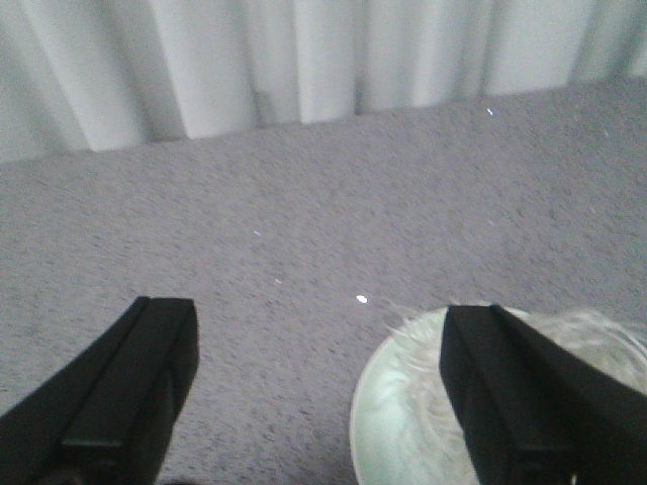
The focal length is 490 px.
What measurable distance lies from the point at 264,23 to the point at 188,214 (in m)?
0.213

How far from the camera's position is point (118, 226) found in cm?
49.1

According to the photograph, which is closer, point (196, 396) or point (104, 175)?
point (196, 396)

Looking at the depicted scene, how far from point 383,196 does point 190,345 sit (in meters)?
0.402

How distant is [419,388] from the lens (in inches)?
13.96

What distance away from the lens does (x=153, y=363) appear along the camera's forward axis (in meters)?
0.086

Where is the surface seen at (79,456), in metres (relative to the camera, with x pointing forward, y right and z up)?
(0.070, -0.034, -0.033)

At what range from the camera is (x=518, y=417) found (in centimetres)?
7.8

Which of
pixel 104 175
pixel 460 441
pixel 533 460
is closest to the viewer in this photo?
pixel 533 460

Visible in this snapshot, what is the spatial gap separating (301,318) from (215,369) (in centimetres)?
7.7

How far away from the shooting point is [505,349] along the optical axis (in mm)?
94

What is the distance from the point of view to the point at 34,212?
0.514 m

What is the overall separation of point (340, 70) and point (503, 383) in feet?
1.665

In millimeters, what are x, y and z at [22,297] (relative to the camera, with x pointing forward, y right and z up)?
(441, -266, -68)

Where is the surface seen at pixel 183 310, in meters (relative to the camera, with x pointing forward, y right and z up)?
(0.102, -0.029, -0.019)

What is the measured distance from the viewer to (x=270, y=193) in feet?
1.665

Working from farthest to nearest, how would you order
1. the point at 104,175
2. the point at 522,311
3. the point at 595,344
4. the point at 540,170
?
the point at 104,175 > the point at 540,170 > the point at 522,311 > the point at 595,344

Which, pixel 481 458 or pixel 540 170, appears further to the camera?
pixel 540 170

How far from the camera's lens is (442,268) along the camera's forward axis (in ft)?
1.400

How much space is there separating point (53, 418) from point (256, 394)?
1.022 feet

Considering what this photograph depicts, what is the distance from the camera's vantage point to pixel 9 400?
1.236 ft

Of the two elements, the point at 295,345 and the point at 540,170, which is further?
the point at 540,170

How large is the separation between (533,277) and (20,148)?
57.7 cm
